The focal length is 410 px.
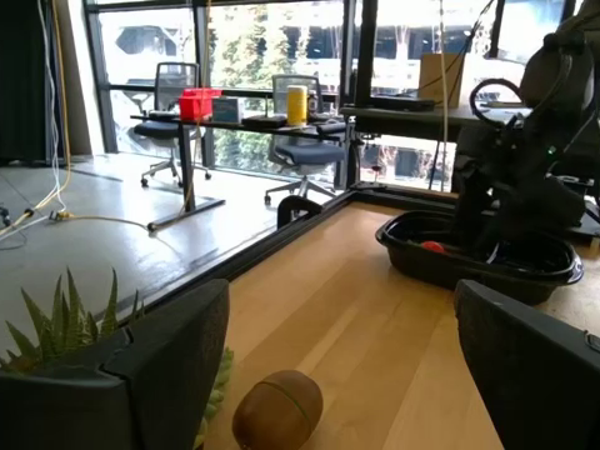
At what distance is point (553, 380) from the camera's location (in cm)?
6.8

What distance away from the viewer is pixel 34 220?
2712 mm

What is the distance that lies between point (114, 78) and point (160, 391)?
4544 mm

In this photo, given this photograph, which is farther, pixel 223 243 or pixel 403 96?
pixel 223 243

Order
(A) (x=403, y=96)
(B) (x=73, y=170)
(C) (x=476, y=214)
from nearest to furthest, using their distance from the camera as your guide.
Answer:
(C) (x=476, y=214)
(A) (x=403, y=96)
(B) (x=73, y=170)

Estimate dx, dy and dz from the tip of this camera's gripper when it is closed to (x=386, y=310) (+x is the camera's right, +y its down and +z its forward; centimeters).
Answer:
(8.3, 7.4, 33.3)

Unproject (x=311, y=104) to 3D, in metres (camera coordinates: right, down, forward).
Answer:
(0.072, -0.720, 2.420)

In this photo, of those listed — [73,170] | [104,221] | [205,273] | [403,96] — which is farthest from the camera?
[73,170]

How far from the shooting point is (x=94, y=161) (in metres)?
4.10

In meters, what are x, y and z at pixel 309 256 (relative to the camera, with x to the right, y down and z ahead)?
(0.013, 0.045, 0.568)

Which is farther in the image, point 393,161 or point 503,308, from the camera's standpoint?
point 393,161

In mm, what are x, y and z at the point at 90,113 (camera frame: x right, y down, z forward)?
(-2045, -1093, 3976)

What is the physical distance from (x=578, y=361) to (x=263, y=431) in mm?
225

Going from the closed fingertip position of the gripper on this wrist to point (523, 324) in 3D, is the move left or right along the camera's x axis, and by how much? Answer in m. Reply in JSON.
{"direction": "right", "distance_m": 0.031}

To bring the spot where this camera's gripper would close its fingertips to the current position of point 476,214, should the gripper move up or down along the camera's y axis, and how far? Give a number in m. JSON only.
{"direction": "up", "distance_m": 0.034}

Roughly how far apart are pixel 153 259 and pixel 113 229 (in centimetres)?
57.9

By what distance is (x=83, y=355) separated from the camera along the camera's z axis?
0.06 meters

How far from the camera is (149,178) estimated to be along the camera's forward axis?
11.825 feet

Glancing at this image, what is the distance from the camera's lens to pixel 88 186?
11.322 feet

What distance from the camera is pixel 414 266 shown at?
50.3cm

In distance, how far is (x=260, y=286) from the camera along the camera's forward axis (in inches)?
19.27

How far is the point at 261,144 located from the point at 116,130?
1710mm

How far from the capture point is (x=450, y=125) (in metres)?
1.01

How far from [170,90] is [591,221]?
334.9cm

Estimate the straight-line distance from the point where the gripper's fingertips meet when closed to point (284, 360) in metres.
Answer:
0.28

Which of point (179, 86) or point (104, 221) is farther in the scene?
point (179, 86)

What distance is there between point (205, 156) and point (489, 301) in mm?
3793
